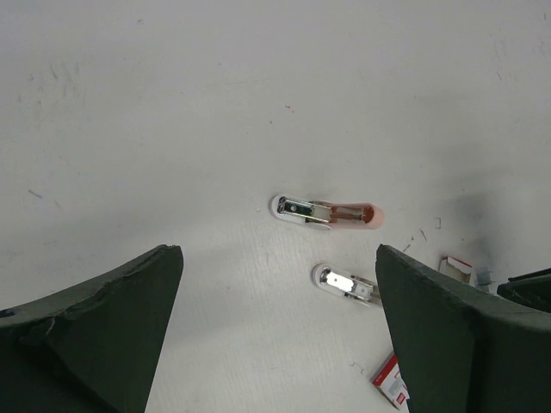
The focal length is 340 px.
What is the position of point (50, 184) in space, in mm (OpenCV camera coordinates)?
(-203, -23, 301)

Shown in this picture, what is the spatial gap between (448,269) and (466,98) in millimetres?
229

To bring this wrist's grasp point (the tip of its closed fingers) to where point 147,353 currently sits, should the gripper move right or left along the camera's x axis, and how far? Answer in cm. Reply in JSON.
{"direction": "left", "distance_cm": 4.4}

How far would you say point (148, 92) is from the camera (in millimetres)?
335

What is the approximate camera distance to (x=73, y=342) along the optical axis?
0.245 feet

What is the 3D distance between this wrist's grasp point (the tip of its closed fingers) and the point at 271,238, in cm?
19.9

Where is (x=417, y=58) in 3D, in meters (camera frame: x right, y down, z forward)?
(0.182, -0.194, 0.431)

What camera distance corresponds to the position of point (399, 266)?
11.9 cm

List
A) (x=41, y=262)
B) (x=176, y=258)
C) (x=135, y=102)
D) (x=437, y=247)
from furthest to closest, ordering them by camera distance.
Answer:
1. (x=437, y=247)
2. (x=135, y=102)
3. (x=41, y=262)
4. (x=176, y=258)

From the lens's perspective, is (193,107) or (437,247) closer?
(193,107)

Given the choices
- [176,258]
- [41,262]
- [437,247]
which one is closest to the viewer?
[176,258]

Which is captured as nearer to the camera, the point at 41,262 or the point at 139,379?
the point at 139,379

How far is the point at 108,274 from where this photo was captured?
10.5cm

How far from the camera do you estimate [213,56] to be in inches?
14.11

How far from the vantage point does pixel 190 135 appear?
0.34 metres

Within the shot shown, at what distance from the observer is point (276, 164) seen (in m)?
0.36

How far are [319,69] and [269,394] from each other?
354 mm

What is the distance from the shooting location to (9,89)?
302 mm

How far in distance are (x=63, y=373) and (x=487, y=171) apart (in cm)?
49.4

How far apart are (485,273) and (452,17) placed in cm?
34.5

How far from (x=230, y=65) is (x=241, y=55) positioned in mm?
19

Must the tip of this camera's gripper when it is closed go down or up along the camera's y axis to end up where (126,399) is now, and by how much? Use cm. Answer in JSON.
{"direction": "down", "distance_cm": 3.8}

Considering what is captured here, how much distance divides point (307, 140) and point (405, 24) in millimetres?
220

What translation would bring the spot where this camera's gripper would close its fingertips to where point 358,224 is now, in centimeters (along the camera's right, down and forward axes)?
(7.7, -0.5, 16.5)

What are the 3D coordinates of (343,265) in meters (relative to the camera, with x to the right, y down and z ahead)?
(0.073, 0.060, 0.366)

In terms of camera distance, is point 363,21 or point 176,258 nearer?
point 176,258

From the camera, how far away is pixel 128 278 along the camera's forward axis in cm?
10.1
